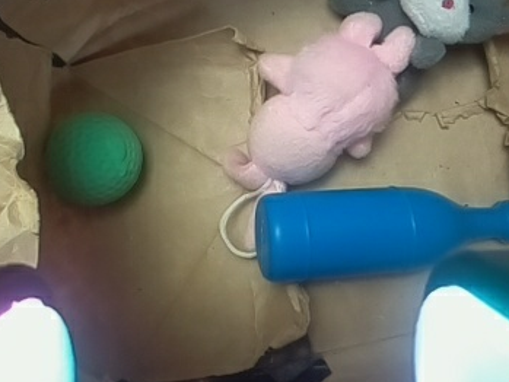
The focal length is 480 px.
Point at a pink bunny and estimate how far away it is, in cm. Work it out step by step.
Location: (339, 98)
Endpoints: (292, 183), (350, 17)
Size in pixels = sqrt((350 - 292)^2 + (183 - 17)^2) = 176 px
Physical size ≈ 7.1 cm
Distance = focal length * physical size / size in pixels = 480 * 7.1 / 176 = 19.4 cm
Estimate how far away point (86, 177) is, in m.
0.195
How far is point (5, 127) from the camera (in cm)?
12.4
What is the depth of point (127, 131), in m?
0.201
